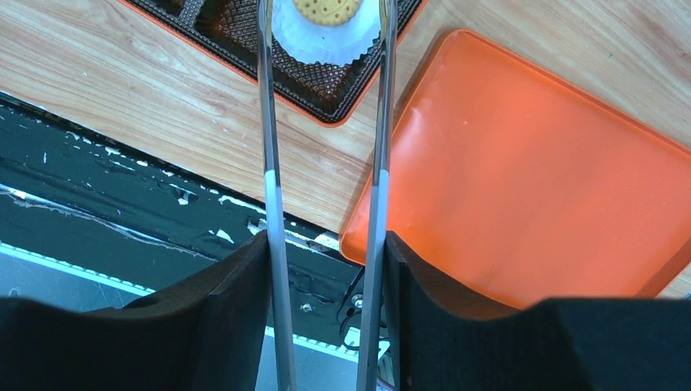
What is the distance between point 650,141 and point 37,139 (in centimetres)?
49.3

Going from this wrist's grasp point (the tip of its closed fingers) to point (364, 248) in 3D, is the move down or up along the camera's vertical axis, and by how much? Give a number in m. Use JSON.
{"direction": "down", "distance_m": 0.031}

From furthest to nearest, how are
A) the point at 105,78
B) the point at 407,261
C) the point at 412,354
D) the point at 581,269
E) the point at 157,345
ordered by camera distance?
the point at 581,269
the point at 105,78
the point at 407,261
the point at 412,354
the point at 157,345

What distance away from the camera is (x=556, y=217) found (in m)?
0.319

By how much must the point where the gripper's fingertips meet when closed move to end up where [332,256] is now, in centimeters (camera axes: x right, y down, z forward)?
(-0.3, 3.8, 17.2)

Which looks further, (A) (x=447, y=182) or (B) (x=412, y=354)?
(A) (x=447, y=182)

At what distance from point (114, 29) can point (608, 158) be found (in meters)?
0.397

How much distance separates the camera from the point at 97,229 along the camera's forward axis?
0.956 ft

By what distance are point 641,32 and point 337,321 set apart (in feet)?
1.141

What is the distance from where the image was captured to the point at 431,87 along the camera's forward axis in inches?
10.38

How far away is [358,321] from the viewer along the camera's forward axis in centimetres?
34.8

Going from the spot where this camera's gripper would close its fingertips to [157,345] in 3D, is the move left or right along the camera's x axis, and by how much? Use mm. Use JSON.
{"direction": "left", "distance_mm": 22}

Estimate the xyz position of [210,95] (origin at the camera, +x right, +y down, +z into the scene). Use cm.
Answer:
(-9.7, -7.2, 25.7)

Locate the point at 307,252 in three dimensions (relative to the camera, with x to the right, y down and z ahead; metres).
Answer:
(-0.031, 0.054, 0.318)

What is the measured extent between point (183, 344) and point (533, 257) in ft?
1.145

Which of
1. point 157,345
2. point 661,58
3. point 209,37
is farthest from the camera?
point 661,58

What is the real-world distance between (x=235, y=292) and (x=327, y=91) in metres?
0.182

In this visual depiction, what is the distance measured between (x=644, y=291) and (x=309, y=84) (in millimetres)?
400

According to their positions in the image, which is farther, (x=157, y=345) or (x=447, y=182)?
(x=447, y=182)

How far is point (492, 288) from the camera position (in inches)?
13.67

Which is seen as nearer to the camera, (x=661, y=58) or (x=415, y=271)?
(x=415, y=271)

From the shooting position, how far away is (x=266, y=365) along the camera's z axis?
1.209 feet

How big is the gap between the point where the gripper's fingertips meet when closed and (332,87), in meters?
0.132

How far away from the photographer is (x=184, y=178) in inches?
11.15

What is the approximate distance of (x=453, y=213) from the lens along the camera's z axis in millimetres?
309

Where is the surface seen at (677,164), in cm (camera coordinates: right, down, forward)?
(29.5, -2.5, 30.6)

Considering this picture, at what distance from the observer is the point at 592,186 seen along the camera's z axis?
30.9 cm
